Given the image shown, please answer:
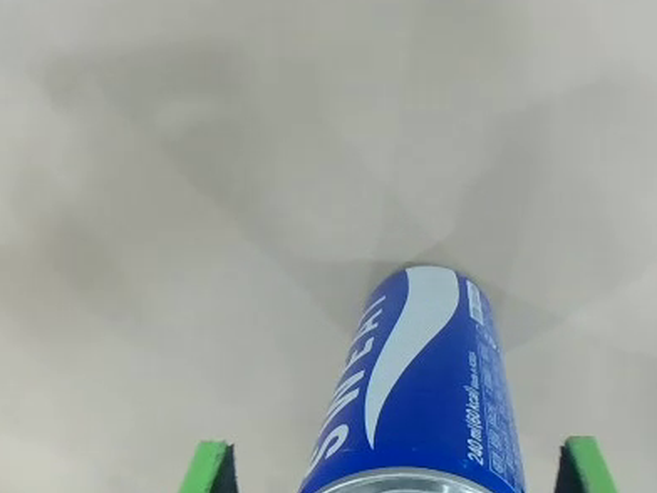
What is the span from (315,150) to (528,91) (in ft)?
0.261

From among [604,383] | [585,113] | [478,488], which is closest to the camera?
[478,488]

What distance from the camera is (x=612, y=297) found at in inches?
8.43

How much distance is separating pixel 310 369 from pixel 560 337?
0.101 metres

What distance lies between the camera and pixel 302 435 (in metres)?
0.254

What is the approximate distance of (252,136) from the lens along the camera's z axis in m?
0.224

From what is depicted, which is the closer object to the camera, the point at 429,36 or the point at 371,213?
the point at 429,36

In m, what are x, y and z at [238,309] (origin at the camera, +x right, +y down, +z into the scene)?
(-0.036, 0.025, 0.243)

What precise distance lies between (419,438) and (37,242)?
207 mm

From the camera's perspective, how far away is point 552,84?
0.653 ft

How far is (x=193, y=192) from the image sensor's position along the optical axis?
0.767 feet

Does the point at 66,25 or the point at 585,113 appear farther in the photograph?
the point at 66,25

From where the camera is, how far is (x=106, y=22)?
8.73 inches

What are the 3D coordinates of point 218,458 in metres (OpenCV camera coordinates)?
(-0.024, 0.045, 0.123)

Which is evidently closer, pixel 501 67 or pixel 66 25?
pixel 501 67

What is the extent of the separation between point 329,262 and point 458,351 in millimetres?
86

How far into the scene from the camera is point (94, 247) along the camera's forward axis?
248mm

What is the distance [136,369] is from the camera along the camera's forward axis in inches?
10.27

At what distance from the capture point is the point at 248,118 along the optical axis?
222 mm

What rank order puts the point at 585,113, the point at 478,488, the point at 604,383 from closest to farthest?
the point at 478,488, the point at 585,113, the point at 604,383

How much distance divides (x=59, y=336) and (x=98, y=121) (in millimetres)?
103

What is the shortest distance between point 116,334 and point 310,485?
6.68 inches

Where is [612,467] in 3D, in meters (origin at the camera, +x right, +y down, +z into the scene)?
(0.123, 0.094, 0.232)
